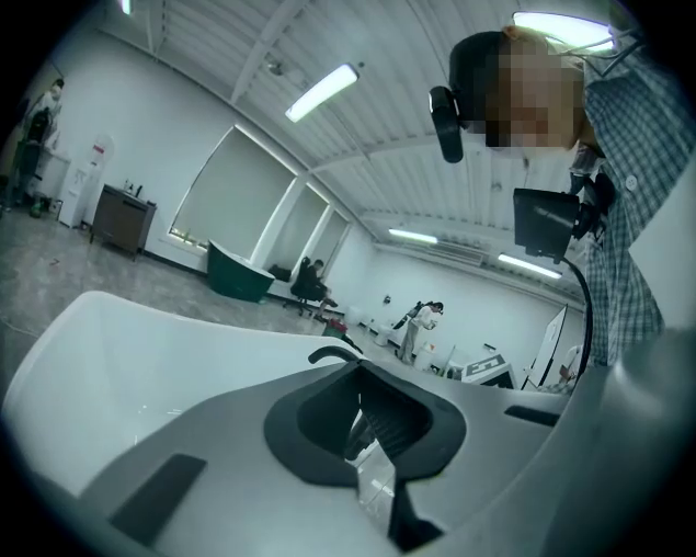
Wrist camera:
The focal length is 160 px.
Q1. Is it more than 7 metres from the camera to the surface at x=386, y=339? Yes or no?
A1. no

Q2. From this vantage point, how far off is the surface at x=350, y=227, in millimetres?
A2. 4531 millimetres

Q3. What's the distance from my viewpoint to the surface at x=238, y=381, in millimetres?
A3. 723 millimetres

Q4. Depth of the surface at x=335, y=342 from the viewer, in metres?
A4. 1.300 metres

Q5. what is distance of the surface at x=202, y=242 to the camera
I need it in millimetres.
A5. 2500 millimetres

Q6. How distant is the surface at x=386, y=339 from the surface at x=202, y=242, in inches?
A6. 183.2 inches

